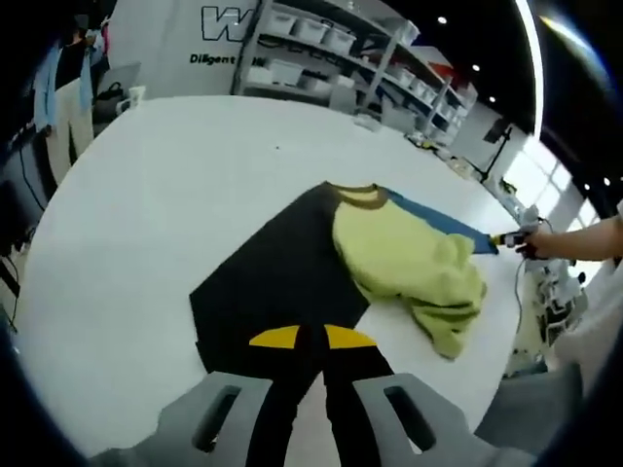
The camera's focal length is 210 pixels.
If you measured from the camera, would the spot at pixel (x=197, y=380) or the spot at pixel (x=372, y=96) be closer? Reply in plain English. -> The nearer one is the spot at pixel (x=197, y=380).
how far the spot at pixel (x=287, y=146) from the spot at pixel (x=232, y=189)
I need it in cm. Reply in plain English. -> Estimated: 21.2 centimetres.
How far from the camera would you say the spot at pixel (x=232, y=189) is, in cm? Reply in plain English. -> About 26.9 centimetres.
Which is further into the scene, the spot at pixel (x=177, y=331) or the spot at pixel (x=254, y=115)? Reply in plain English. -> The spot at pixel (x=254, y=115) is farther.
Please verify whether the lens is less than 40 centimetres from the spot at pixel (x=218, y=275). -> Yes
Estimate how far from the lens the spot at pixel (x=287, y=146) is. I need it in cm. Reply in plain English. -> Somewhere near 42.7 centimetres.
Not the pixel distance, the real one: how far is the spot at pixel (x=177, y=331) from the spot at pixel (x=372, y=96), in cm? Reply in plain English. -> They're about 274.3 centimetres apart.
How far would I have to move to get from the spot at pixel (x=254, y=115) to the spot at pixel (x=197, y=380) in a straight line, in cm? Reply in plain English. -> Best guess: 65.3 centimetres.
